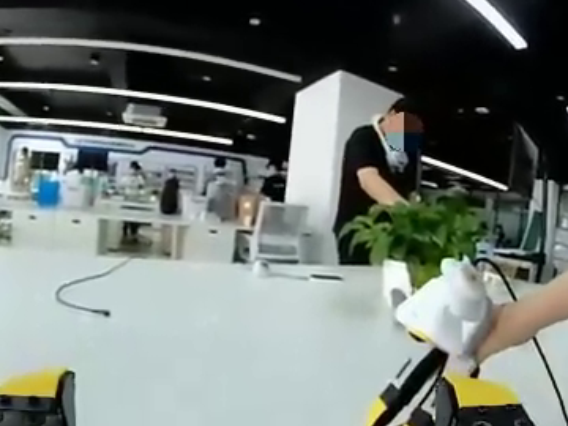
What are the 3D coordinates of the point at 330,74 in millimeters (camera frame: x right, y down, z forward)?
(537, -1538, 3492)

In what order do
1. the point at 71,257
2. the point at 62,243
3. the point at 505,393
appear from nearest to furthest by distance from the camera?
the point at 505,393 → the point at 71,257 → the point at 62,243

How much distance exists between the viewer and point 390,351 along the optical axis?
563 mm

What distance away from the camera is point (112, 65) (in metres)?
3.512

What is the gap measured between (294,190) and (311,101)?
1.077 m

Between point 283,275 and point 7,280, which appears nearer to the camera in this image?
point 7,280

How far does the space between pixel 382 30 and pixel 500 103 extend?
1.944 m

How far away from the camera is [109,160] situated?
4.461 meters

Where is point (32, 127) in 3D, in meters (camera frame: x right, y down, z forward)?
(-4.137, -1.441, 4.238)

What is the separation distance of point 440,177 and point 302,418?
16.369 ft

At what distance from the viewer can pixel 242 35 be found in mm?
2844

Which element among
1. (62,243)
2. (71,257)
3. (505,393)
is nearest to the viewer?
(505,393)

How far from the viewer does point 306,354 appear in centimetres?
53.3

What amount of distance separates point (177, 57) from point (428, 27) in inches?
107.82

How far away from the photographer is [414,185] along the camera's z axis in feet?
5.640

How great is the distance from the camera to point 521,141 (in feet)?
4.818

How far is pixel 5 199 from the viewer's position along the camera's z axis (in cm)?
228.9

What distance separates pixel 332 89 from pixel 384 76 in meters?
0.606

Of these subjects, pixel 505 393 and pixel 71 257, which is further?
pixel 71 257

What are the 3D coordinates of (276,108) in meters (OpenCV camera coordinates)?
(-0.094, -1.567, 4.831)

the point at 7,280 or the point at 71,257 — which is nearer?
the point at 7,280

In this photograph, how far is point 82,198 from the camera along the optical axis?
9.089 feet

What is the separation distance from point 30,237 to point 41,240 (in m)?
0.104
